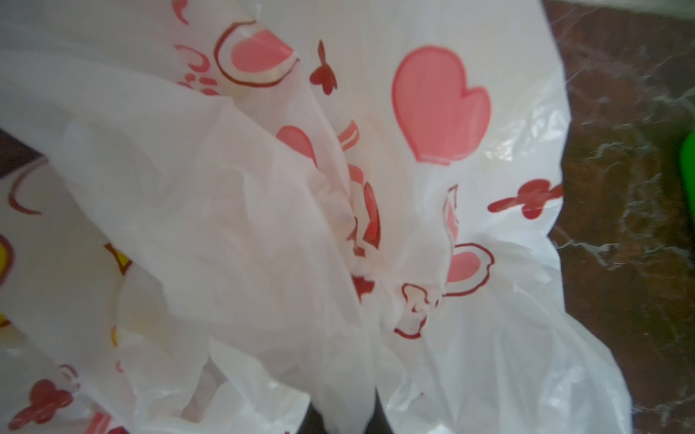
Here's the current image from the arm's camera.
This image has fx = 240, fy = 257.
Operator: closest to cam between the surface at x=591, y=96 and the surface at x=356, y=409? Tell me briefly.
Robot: The surface at x=356, y=409 is nearer the lens.
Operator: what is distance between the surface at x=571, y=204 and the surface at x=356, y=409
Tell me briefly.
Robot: About 10.3 inches apart.
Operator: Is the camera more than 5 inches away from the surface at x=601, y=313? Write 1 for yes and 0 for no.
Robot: 1
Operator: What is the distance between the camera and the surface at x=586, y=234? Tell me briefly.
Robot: It's roughly 8.6 inches from the lens.
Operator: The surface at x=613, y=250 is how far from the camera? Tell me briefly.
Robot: Somewhere near 8.6 inches.
